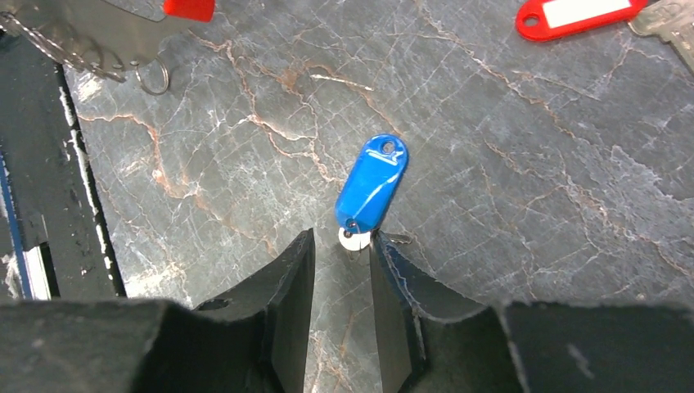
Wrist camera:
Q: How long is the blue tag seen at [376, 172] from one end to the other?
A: 4.9 centimeters
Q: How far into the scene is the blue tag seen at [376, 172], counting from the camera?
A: 16.2 centimeters
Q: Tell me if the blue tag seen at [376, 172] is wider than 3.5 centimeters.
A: nope
